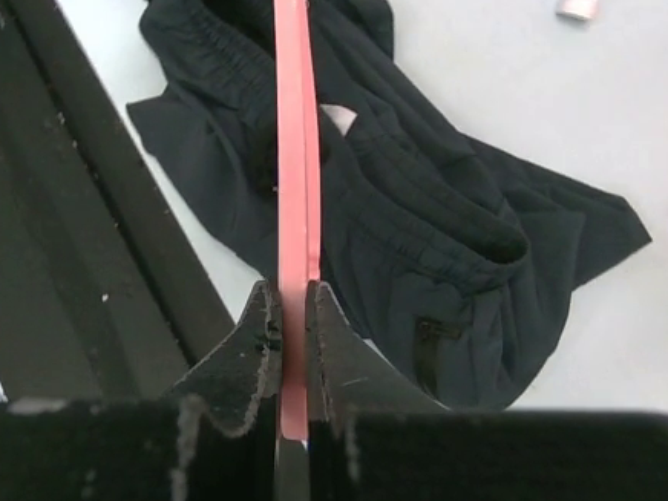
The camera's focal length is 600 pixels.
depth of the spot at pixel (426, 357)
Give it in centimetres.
About 38.1 centimetres
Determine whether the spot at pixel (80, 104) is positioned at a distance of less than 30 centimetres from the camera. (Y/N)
N
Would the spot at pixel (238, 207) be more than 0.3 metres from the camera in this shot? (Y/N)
Y
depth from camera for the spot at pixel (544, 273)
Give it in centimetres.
About 43.3 centimetres
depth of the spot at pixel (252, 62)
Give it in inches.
About 17.1 inches
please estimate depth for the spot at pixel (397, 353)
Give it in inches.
About 15.4 inches
